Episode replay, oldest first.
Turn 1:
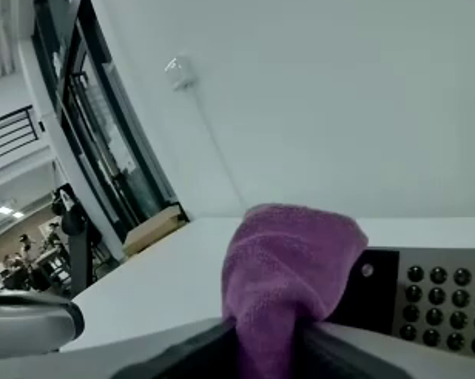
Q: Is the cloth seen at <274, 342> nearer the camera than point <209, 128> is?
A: yes
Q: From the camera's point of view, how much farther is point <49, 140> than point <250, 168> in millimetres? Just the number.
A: 2882
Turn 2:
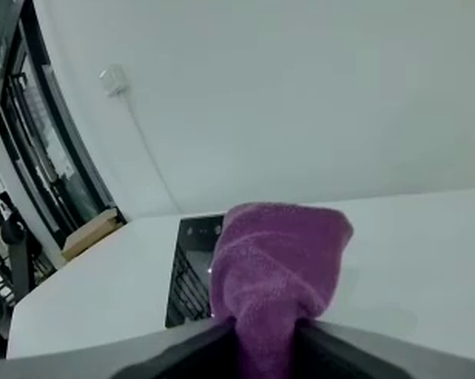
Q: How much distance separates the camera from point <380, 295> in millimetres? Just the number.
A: 183
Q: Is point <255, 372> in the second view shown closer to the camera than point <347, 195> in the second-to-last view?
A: yes
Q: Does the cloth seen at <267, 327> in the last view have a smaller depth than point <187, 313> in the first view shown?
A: yes
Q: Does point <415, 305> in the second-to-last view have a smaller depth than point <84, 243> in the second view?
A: yes
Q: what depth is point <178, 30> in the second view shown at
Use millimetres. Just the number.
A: 558
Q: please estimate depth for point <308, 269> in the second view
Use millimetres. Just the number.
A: 100
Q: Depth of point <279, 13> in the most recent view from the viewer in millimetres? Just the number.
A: 428
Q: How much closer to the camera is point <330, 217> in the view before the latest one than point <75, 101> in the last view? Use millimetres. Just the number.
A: 797
